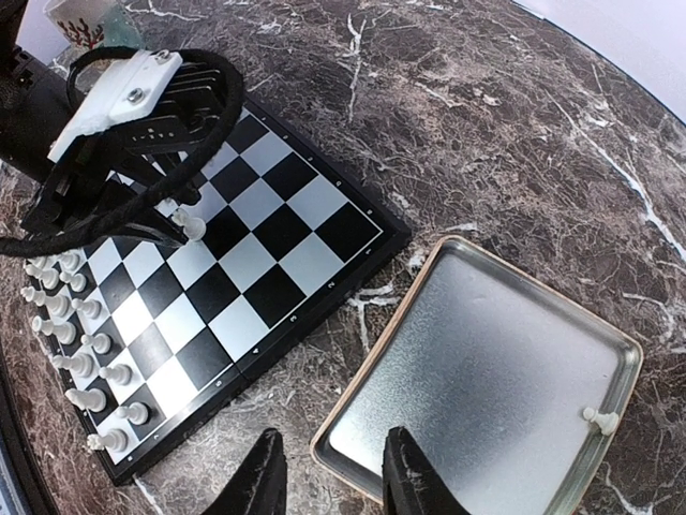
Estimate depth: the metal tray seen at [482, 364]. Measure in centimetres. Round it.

21 cm.

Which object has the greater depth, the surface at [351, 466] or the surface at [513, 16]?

The surface at [513, 16].

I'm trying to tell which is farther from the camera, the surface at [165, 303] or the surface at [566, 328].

The surface at [165, 303].

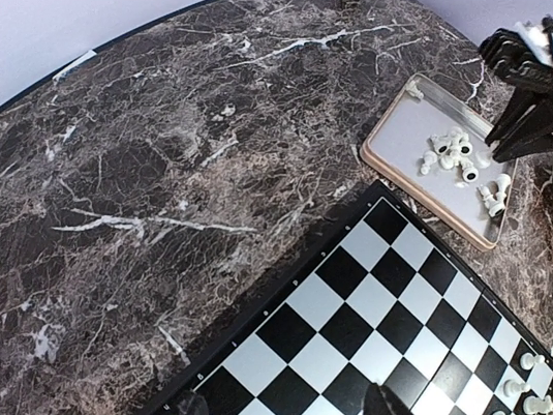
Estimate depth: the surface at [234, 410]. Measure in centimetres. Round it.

21 cm.

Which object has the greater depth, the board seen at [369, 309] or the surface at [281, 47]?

The surface at [281, 47].

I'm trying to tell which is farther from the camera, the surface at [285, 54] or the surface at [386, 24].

The surface at [386, 24].

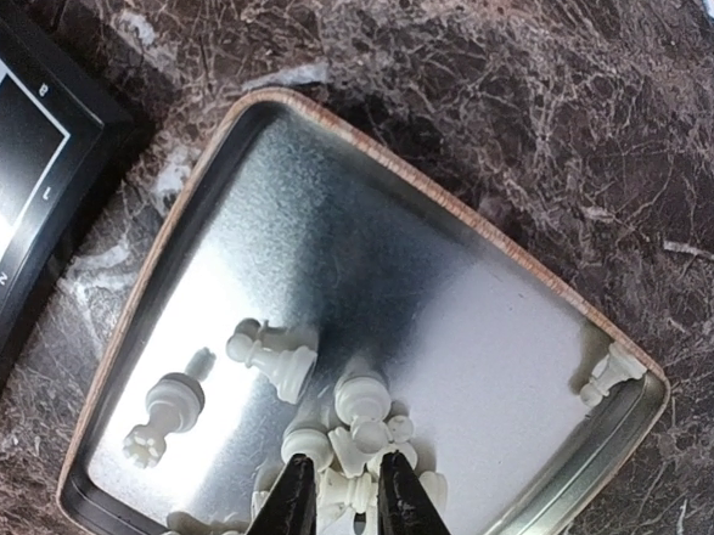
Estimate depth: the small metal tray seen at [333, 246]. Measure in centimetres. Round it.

11 cm.

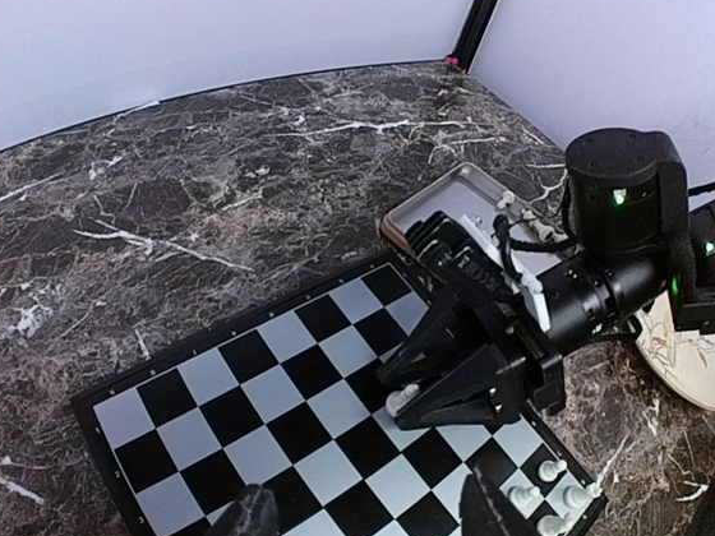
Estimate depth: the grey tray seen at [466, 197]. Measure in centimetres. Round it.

47 cm.

